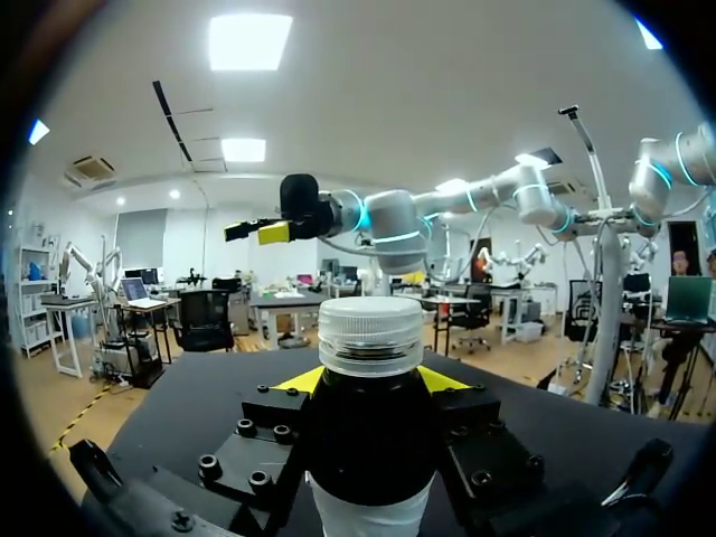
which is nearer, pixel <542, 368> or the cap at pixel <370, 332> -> the cap at pixel <370, 332>
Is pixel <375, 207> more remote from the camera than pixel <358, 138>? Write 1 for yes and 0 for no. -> 0
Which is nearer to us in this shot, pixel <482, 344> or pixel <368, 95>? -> pixel <368, 95>
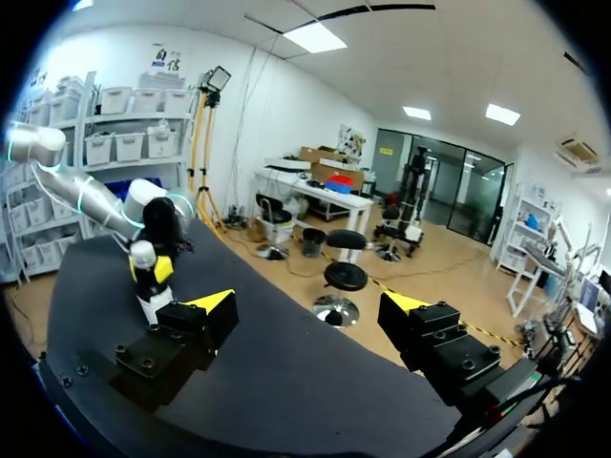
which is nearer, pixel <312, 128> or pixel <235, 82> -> pixel <235, 82>
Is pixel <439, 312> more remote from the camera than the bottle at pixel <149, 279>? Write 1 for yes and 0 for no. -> 0
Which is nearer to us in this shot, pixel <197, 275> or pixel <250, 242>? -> pixel <197, 275>
